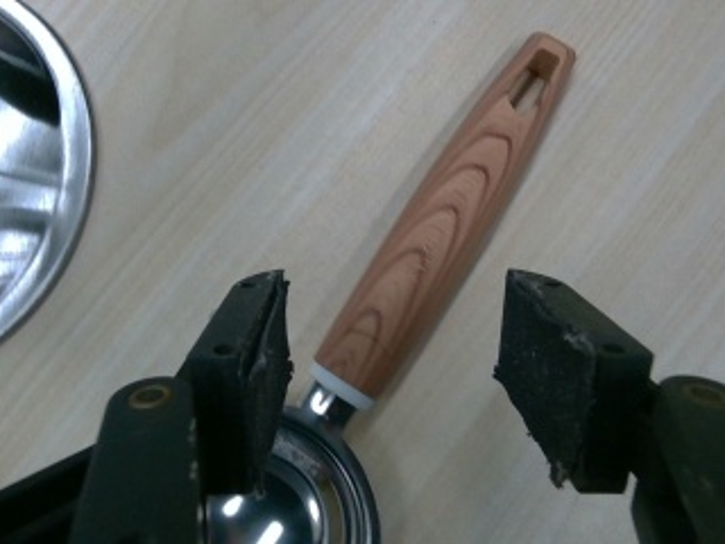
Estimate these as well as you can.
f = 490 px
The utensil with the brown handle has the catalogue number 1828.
Operator: point column 640, row 388 further from lens than point column 678, row 109
Write 1 for yes and 0 for no.
Robot: 0
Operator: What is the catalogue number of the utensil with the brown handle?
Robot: The utensil's catalogue number is 1828.
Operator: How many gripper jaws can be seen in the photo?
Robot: Two
Operator: What's the camera's distance to the pale wood-grain table near column 667, row 146? Use a full sentence.
Robot: Looking through the camera, the pale wood-grain table near column 667, row 146 is about 153 millimetres away.
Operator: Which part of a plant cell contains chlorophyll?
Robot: Chlorophyll is found in the chloroplasts of a plant cell.
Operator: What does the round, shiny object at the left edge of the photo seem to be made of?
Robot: It seems to be made of shiny metal, such as stainless steel.
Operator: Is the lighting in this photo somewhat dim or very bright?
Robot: Somewhat dim
